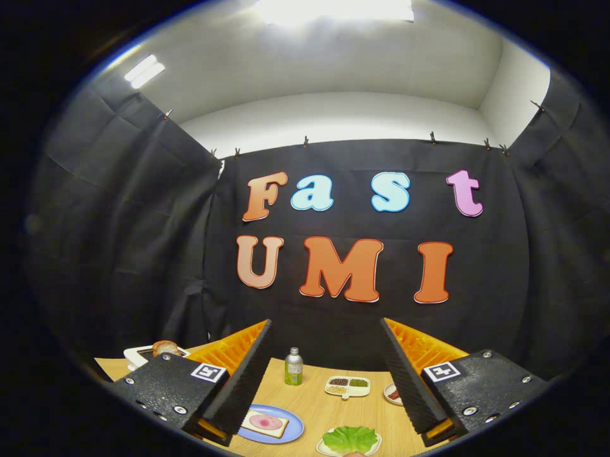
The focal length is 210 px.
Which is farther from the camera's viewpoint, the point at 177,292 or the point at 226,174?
the point at 226,174

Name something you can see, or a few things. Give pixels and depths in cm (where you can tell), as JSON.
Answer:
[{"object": "white divided dish", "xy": [348, 385], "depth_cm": 53.5}, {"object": "wooden counter", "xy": [324, 409]}, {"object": "small white tray", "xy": [325, 448]}, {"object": "browned slice", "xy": [166, 348]}]

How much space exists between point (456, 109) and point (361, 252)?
210.1cm

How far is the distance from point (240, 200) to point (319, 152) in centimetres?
62.6

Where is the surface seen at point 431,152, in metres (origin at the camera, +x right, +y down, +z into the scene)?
(0.701, -0.510, 0.953)

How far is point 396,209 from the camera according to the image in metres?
0.921

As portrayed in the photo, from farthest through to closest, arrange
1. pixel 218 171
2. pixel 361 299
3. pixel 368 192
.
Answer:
pixel 218 171 > pixel 368 192 > pixel 361 299

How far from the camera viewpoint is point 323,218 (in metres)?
1.050

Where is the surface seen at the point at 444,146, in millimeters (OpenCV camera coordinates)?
(798, -570, 938)

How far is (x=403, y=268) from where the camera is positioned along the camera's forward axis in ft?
2.700

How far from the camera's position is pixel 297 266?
1.018m

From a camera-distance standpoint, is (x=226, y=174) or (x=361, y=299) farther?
(x=226, y=174)

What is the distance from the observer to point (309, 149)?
4.197 feet

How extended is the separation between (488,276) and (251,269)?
123.2cm

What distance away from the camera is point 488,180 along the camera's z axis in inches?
30.31

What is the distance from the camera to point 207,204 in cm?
141.2

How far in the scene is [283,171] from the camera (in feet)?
4.207

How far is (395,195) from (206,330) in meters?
1.467
